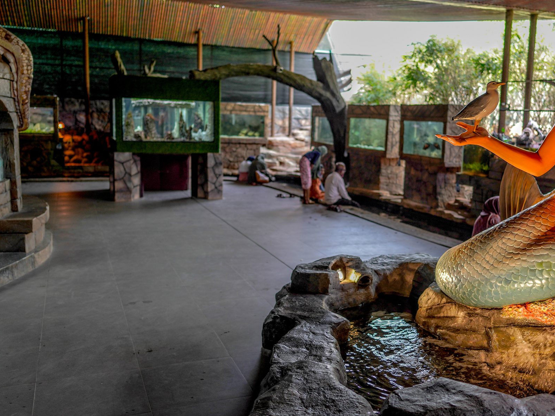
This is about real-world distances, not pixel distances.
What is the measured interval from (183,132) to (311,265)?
7.94 m

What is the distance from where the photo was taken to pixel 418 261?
4206 mm

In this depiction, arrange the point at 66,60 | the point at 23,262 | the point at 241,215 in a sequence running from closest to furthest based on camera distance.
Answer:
the point at 23,262
the point at 241,215
the point at 66,60

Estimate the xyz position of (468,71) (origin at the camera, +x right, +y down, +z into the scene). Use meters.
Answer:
(5.99, -4.29, 16.74)

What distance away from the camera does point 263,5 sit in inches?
455

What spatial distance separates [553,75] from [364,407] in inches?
637

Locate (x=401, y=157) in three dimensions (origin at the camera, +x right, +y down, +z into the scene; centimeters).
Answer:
(272, -109, 1182)

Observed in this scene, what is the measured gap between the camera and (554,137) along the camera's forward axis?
8.95ft

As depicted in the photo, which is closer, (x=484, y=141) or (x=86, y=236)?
(x=484, y=141)

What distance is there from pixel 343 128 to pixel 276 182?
2243mm

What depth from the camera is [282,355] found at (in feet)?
9.01

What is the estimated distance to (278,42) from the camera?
16.1m

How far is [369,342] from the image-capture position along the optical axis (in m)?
3.29

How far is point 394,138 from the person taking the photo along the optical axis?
12.4 meters

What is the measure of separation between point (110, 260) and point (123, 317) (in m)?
1.98

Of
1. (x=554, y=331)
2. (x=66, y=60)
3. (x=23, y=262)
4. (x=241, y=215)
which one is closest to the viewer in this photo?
(x=554, y=331)

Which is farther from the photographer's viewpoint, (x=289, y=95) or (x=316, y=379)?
(x=289, y=95)

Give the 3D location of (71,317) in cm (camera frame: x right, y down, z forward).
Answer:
(-164, 88, 467)

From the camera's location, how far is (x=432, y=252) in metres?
6.77

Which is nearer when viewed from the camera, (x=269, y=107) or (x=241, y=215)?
(x=241, y=215)

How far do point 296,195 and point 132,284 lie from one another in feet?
21.1

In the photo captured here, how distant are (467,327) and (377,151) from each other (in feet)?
33.3

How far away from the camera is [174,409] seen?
10.3 ft
